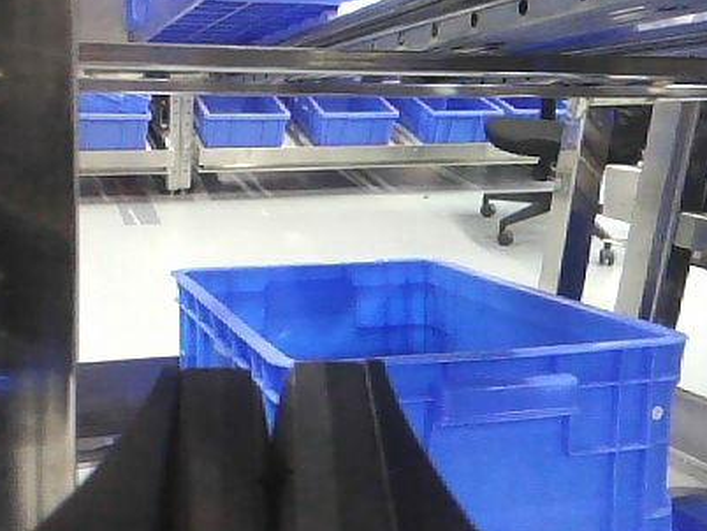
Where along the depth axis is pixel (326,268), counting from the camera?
0.999 m.

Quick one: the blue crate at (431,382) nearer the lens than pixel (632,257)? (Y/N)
Y.

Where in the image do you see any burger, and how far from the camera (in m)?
No burger in view, so I can't say.

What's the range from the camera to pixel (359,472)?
0.096 m.

